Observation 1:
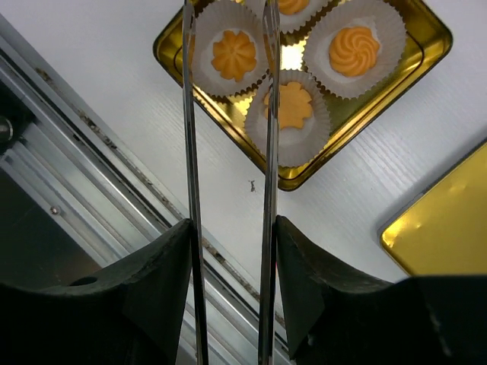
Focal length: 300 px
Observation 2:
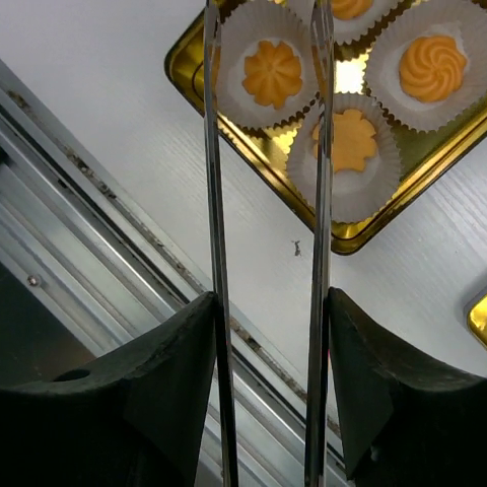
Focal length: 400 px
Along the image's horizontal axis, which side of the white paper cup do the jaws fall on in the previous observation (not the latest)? left
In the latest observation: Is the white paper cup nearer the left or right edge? right
